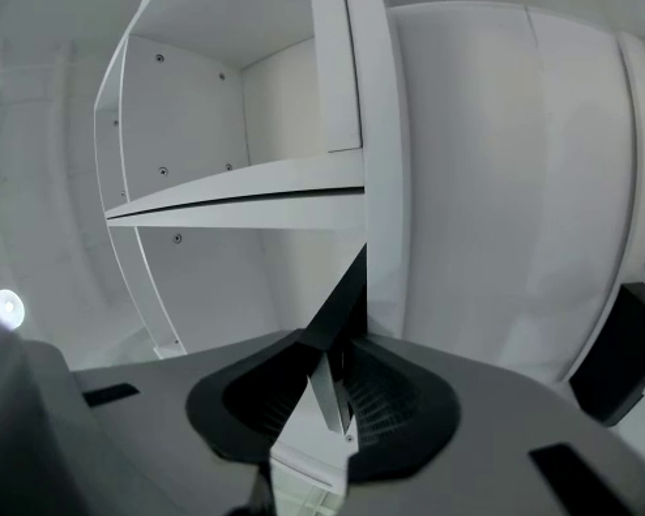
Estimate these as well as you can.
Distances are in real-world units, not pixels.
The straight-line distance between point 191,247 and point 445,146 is 0.41 meters.
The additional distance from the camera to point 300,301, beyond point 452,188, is 0.20 meters.
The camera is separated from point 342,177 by 0.07 meters.
